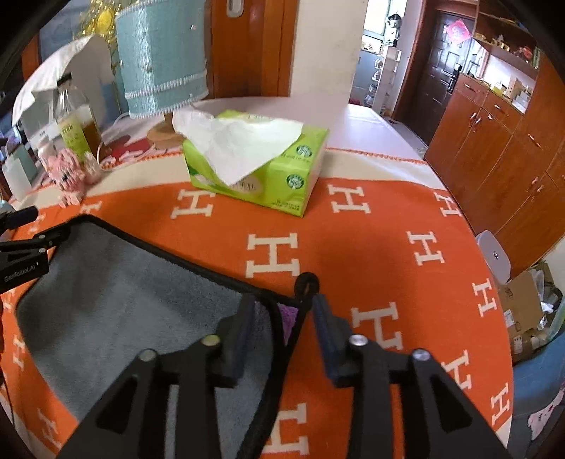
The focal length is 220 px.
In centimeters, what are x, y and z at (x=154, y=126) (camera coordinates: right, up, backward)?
(-23.2, 20.9, -29.8)

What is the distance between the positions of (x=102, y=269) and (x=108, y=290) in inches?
1.03

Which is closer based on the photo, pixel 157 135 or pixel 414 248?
pixel 414 248

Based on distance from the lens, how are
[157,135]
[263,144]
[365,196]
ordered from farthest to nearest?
[157,135] → [365,196] → [263,144]

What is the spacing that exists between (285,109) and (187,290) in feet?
1.312

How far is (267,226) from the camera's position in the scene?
0.685 feet

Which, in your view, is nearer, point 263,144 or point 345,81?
point 263,144

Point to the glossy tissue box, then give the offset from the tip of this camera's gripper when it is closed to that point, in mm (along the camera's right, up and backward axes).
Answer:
[261, 169], offset (-19, 98, -45)

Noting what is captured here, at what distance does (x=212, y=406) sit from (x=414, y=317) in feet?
0.607

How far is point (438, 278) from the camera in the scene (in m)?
0.187

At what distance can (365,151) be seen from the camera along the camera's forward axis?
0.308m

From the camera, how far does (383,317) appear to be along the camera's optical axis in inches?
6.45

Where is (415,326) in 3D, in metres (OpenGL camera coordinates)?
(0.120, -0.076, -0.158)

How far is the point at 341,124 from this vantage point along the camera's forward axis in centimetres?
36.3

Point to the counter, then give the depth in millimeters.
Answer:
[353,246], 202 millimeters

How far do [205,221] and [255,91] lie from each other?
1.364 ft

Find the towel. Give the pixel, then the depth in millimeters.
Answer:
[117,297], 146 millimeters

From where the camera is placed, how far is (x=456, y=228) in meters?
0.231

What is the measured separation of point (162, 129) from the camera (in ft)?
0.949

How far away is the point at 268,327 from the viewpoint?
0.464ft
